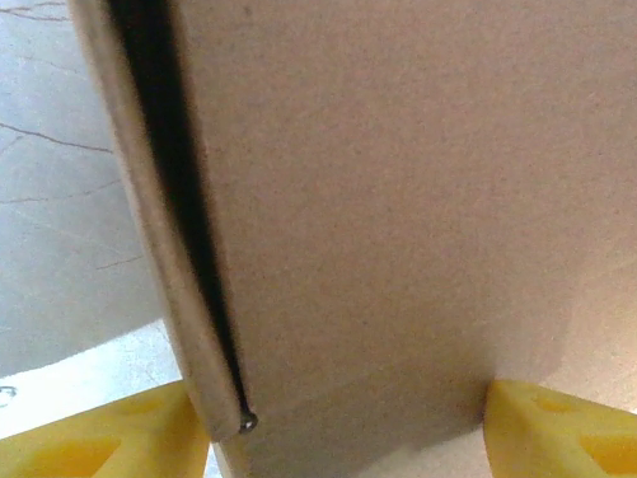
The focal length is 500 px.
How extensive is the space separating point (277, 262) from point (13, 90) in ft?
0.198

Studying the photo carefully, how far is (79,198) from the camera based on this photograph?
3.81 inches

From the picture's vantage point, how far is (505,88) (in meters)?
0.066

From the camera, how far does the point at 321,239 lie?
6.3 cm

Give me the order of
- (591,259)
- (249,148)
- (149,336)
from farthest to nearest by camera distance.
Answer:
(149,336) > (591,259) > (249,148)

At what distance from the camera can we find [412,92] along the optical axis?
6.1cm

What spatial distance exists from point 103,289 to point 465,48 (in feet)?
0.274

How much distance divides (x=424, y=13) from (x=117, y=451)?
0.227 feet

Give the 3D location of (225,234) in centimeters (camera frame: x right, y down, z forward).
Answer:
(-1.1, -0.1, 5.9)

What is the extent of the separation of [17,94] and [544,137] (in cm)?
8.7

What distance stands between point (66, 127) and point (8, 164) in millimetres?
12

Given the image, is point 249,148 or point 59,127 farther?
point 59,127

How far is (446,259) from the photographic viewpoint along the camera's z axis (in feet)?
0.238

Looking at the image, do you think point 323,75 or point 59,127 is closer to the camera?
point 323,75

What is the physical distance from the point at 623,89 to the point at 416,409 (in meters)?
0.062

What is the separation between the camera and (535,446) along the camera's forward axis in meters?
0.071

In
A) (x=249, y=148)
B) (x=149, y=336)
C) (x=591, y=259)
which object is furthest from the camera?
(x=149, y=336)

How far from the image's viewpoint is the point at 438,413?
3.43 inches

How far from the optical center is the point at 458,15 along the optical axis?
6.0 centimetres

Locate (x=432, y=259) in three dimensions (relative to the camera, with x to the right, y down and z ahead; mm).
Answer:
(16, 3, 71)

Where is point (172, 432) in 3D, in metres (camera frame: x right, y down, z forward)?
(-0.022, 0.029, 0.078)

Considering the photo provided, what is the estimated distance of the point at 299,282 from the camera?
64 mm

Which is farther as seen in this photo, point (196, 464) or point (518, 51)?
point (196, 464)
